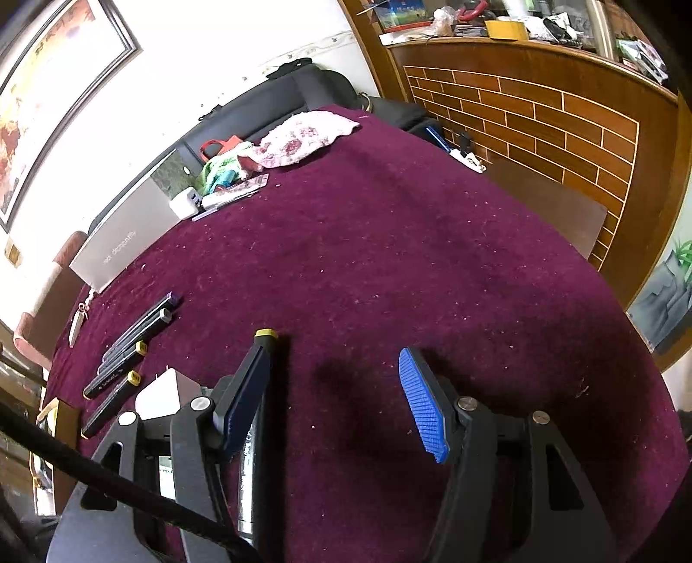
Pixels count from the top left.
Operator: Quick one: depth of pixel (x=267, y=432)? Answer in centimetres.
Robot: 12.0 centimetres
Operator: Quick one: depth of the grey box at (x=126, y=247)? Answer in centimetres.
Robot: 36.3 centimetres
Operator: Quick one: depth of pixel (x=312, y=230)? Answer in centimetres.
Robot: 21.5 centimetres
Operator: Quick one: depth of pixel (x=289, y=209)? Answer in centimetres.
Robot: 25.2 centimetres
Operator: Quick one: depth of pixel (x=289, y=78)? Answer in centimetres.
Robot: 105.5 centimetres
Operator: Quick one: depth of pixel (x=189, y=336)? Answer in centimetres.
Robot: 19.9 centimetres
